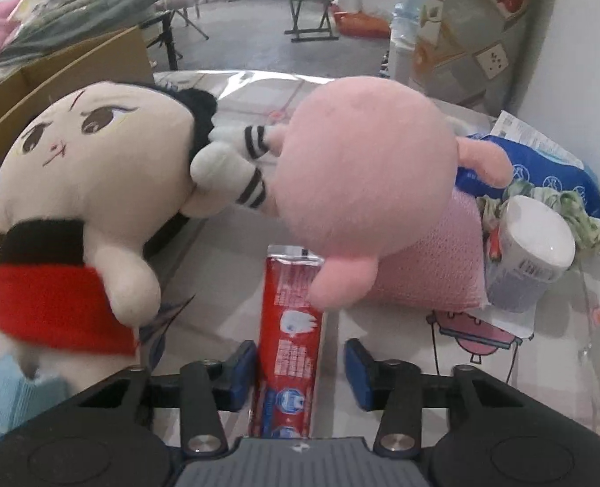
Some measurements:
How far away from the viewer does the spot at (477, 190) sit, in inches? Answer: I'd estimate 7.6in.
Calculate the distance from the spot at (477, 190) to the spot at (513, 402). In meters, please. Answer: Straight line: 0.164m.
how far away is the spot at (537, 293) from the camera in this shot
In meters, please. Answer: Looks like 0.147m.
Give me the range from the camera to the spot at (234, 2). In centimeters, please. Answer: Looks like 272.5cm.
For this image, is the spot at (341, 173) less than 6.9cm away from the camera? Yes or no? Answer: No.
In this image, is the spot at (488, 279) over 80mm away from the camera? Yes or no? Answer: Yes.
